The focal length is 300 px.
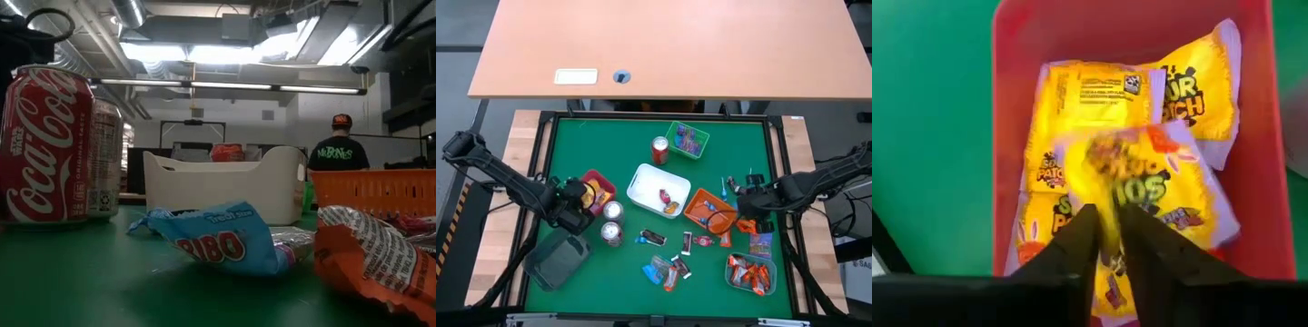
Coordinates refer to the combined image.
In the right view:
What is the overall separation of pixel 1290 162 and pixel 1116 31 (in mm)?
121

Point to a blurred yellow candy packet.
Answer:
(1143, 177)

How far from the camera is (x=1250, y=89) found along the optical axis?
0.140 m

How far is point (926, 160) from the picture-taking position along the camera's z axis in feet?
0.733

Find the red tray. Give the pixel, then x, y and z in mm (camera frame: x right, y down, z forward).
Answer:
(1009, 136), at (-42, -14, 150)

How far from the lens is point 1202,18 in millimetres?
155

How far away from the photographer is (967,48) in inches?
8.94

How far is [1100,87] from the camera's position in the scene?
162 millimetres

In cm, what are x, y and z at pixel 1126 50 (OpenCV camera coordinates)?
(2.1, -6.7, 17.7)

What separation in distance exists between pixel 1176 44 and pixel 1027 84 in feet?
0.287

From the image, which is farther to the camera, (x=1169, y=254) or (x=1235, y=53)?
(x=1235, y=53)

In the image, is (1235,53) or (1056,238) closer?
(1056,238)

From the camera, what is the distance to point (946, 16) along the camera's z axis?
0.763 feet

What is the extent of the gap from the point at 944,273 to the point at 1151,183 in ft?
0.570

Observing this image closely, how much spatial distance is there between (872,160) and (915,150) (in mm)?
41

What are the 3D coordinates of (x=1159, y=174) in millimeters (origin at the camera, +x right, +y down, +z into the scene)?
(31, 5, 135)

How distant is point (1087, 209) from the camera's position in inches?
3.84

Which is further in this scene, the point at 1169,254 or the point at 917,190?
the point at 917,190

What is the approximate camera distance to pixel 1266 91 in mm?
128
